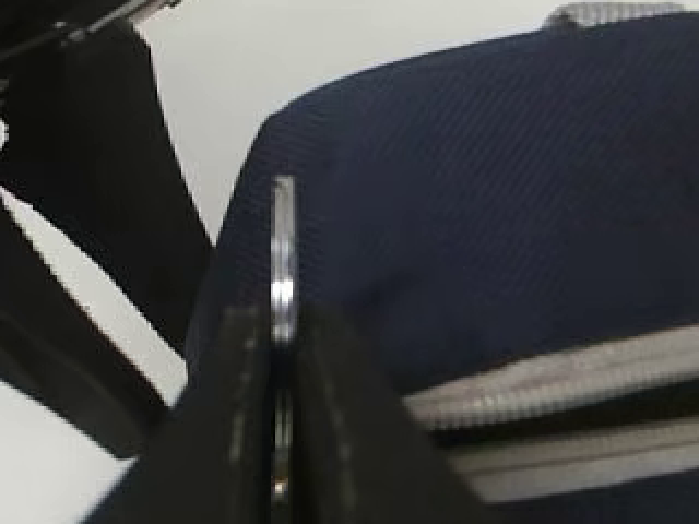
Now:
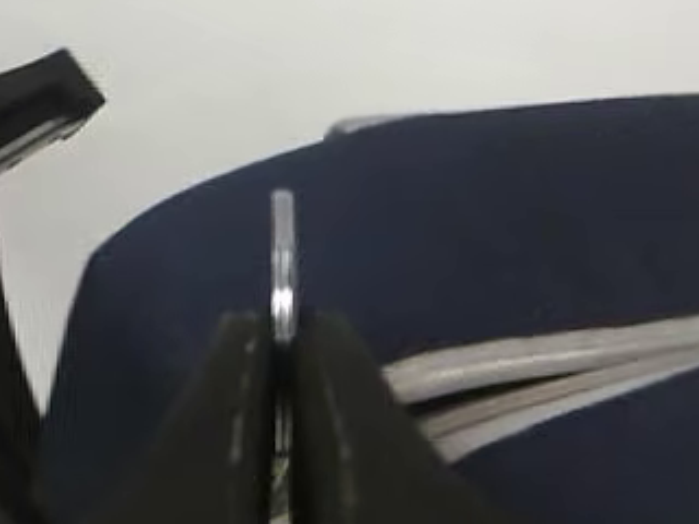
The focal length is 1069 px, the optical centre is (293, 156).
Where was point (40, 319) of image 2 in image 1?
hidden
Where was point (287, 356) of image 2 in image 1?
on the gripper
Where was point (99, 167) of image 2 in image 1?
[195, 83]
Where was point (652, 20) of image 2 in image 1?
out of view
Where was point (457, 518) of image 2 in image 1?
on the gripper
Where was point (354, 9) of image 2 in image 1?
out of view
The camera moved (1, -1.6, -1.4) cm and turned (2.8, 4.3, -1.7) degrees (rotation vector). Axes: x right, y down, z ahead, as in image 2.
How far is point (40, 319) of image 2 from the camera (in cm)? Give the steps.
In image 1: hidden, so can't triangulate
Depth by eye ≈ 44.3 cm
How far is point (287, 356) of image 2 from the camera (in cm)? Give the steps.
In image 1: it moves with the camera, so can't triangulate
Depth by eye ≈ 10.4 cm
